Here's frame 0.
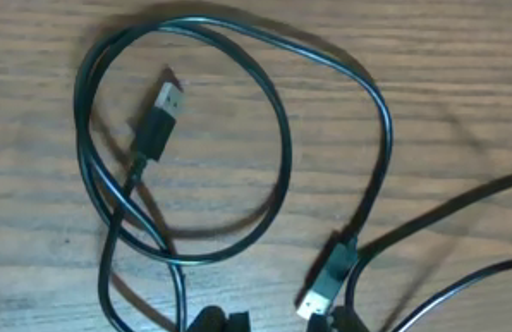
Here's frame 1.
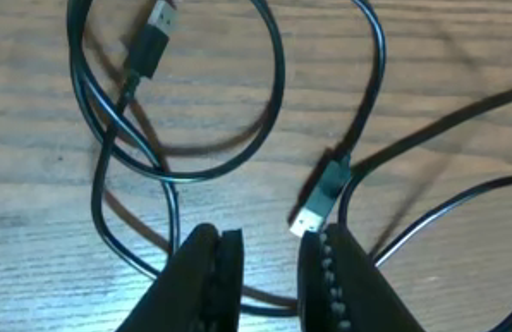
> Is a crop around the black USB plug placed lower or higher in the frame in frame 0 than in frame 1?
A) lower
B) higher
A)
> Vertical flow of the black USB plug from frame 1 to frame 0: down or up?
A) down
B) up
A)
